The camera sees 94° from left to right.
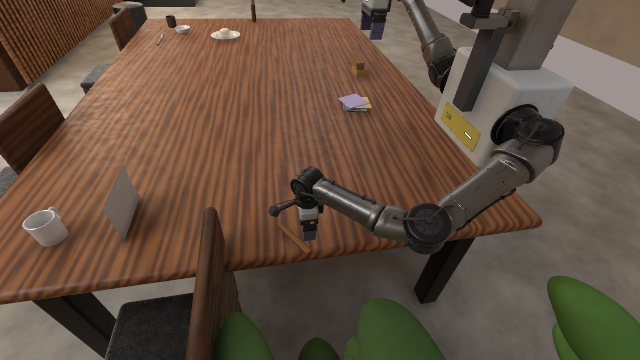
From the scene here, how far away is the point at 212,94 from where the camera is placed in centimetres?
176.8

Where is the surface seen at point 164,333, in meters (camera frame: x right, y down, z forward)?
(-0.552, 0.545, 1.069)

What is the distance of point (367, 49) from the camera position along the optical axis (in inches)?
97.37

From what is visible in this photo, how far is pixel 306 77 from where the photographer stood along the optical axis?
200.7 cm

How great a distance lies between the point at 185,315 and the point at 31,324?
41.91 inches

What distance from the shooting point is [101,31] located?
16.058 feet

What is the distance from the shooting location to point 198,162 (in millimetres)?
1299

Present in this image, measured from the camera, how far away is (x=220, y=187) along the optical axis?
119.0cm

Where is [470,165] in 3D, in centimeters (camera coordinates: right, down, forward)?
(68.5, -6.6, 136.9)

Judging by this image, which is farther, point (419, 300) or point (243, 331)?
point (419, 300)

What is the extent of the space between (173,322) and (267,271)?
2.421 ft

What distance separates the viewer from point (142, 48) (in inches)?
89.21

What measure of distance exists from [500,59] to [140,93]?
5.876ft

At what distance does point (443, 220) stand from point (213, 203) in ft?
2.666

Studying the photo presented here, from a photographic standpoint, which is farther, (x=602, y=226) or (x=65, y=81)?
(x=65, y=81)

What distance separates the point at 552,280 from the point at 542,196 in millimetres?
2176

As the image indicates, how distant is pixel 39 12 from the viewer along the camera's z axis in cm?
357.7

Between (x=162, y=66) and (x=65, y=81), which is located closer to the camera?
(x=162, y=66)

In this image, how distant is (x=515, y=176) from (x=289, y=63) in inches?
71.65

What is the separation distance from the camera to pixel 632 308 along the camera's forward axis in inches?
68.10

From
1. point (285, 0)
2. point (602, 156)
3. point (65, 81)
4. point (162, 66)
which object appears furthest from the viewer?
point (285, 0)

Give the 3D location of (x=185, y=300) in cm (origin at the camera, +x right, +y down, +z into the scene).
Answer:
(-51.9, 46.5, 116.1)

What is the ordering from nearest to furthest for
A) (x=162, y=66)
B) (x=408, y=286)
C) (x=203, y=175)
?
(x=203, y=175)
(x=408, y=286)
(x=162, y=66)
